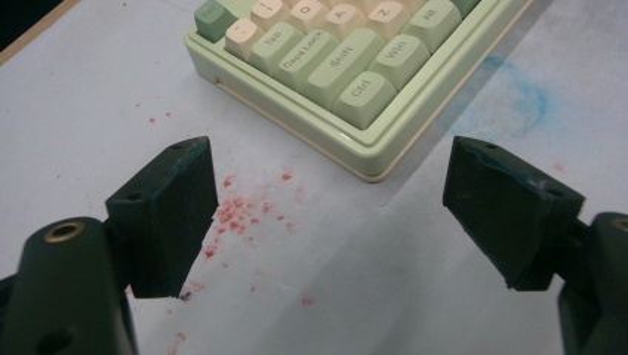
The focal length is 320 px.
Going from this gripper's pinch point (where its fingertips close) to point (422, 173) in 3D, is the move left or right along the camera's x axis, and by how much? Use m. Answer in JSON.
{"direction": "right", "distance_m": 0.041}

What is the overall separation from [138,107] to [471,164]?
211 millimetres

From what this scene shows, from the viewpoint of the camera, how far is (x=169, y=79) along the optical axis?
0.22 metres

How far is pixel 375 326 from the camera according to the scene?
115 millimetres

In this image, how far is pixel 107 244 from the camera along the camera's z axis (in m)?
0.07

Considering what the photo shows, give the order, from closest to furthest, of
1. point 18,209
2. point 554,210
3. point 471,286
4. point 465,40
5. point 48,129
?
point 554,210, point 471,286, point 465,40, point 18,209, point 48,129

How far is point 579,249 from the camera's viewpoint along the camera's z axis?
0.07 meters

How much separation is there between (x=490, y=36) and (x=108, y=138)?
0.745 feet

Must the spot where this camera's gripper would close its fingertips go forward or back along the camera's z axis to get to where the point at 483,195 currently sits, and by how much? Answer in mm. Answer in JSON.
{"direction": "back", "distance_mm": 21}

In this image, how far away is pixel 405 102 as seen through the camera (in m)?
0.13

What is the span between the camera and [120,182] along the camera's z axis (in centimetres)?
18.7

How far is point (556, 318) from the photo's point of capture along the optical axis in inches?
3.98

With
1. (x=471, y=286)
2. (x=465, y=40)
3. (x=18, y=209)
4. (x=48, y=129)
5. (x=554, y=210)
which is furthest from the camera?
(x=48, y=129)

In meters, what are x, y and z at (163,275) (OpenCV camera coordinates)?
(-0.035, 0.023, 0.075)

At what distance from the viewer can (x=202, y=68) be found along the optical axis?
196 millimetres

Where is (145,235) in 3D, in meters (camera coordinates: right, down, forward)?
(-0.038, 0.013, 0.071)

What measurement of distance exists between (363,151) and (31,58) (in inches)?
13.64

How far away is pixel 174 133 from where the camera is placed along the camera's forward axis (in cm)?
19.3

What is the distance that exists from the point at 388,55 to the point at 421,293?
9.5 centimetres

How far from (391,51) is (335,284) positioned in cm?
9.8

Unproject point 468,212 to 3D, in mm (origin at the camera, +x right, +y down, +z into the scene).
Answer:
(45, 10, 93)

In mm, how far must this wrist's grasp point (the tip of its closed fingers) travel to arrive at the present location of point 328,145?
36

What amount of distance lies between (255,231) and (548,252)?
11.0 cm

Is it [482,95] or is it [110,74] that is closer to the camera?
[482,95]

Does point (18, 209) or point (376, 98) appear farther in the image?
point (18, 209)

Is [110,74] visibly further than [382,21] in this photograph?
Yes

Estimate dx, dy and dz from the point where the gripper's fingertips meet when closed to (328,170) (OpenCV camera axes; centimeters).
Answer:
(0.2, 0.1, 4.3)
